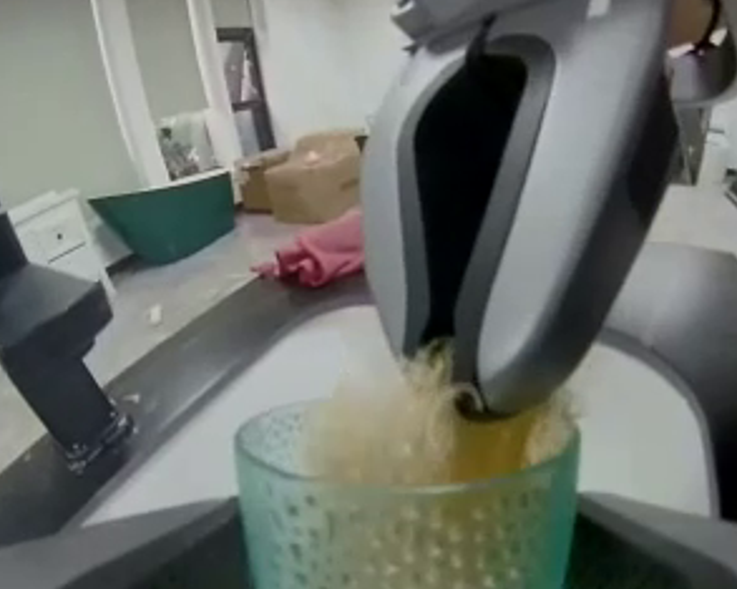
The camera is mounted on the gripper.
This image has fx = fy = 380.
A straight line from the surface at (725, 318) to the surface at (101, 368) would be two hundred twenty-five centimetres long.
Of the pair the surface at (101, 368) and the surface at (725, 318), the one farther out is the surface at (101, 368).
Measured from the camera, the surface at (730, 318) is twenty-three centimetres away.
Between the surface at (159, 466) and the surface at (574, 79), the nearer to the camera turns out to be the surface at (574, 79).
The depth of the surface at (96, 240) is two hundred sixty-nine centimetres.
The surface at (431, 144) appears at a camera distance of eleven centimetres.
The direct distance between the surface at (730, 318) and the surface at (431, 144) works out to thirty centimetres.
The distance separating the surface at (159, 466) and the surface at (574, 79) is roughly twenty-eight centimetres.
